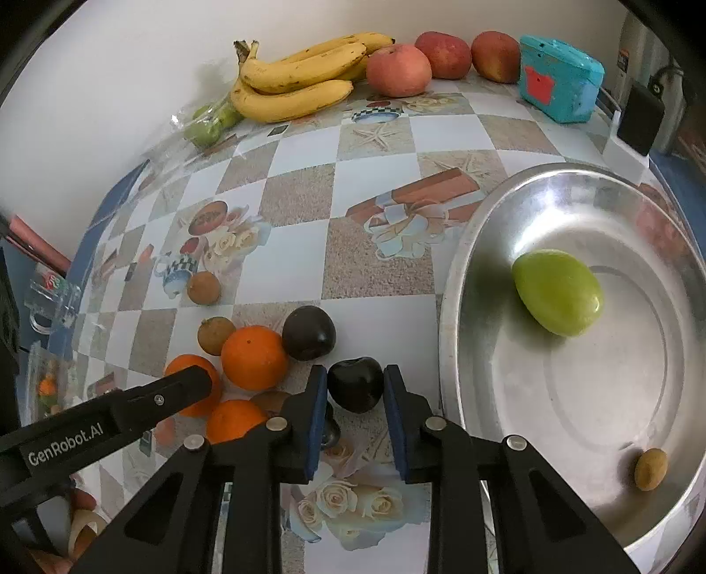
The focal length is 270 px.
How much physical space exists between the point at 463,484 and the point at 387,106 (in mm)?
305

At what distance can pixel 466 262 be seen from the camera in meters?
0.112

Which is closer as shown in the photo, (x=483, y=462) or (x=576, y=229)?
(x=483, y=462)

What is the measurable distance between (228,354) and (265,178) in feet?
0.558

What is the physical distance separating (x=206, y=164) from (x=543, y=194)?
1.168ft

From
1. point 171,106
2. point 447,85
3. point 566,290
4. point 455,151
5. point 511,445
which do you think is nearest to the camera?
point 511,445

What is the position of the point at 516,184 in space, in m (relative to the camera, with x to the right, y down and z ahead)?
(0.091, -0.065, 0.119)

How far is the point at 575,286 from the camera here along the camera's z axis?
91mm

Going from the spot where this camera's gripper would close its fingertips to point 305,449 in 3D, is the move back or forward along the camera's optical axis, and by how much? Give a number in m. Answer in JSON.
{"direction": "back", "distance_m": 0.059}

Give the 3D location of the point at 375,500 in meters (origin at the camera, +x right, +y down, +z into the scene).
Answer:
(0.012, 0.099, 0.110)

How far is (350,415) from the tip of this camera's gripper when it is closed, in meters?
0.022

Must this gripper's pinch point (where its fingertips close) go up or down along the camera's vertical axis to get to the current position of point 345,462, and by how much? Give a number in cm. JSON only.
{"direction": "down", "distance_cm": 4.5}

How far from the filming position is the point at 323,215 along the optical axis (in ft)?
0.610

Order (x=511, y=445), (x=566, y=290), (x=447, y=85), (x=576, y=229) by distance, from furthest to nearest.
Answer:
(x=447, y=85), (x=576, y=229), (x=566, y=290), (x=511, y=445)

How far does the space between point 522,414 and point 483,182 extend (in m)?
0.151

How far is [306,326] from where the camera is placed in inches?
5.27

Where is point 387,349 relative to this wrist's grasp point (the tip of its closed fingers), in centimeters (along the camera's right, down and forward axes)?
(1.8, -1.2, 1.1)

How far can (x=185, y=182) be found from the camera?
27.7cm

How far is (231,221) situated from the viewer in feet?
0.702

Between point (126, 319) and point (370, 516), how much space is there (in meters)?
0.288

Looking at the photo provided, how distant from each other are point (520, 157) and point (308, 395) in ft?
0.731

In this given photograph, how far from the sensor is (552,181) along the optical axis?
0.387 ft

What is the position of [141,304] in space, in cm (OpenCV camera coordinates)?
(-21.4, 0.1, 21.6)

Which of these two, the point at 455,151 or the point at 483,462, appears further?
the point at 455,151

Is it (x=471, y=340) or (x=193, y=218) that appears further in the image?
(x=193, y=218)

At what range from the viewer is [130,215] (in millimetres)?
303

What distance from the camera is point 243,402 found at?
128 millimetres
